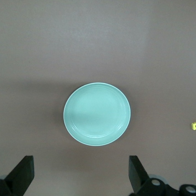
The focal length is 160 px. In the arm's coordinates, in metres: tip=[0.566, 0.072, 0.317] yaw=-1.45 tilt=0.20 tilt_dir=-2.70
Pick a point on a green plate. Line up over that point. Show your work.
Green plate: at (97, 113)
Spot straight below the gripper: (81, 90)
Error right in the image ≈ 0.046 m
Error up in the image ≈ -0.078 m
Image right, in the arm's axes = (cos(yaw), sin(yaw)) = (cos(-1.45), sin(-1.45)) = (0.121, -0.993)
Image up, in the arm's axes = (-sin(yaw), cos(yaw)) = (0.993, 0.121)
Move = error right × image right + error up × image up = 0.046 × (0.121, -0.993) + (-0.078) × (0.993, 0.121) = (-0.072, -0.055) m
Goal = tip + move = (0.566, 0.072) + (-0.072, -0.055) = (0.494, 0.017) m
Distance to move = √((-0.072)² + (-0.055)²) = 0.091 m
Lined up to begin with (within 0.02 m)? 0.091 ≥ 0.02, so no
